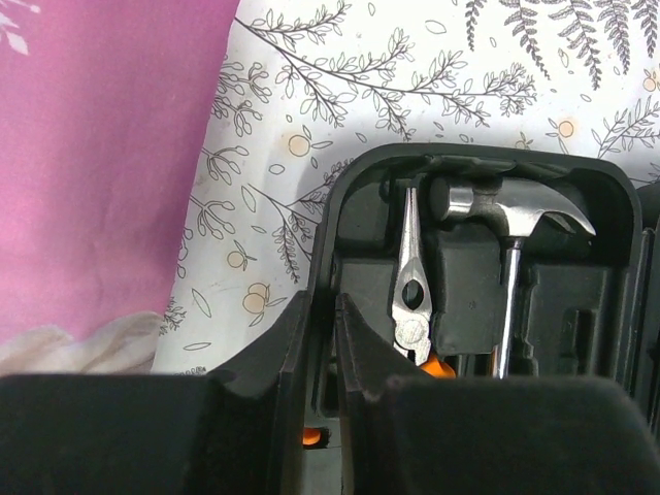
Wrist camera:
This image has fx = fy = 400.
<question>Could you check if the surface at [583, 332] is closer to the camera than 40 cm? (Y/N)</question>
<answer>Y</answer>
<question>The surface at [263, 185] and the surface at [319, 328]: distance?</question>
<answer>64 mm</answer>
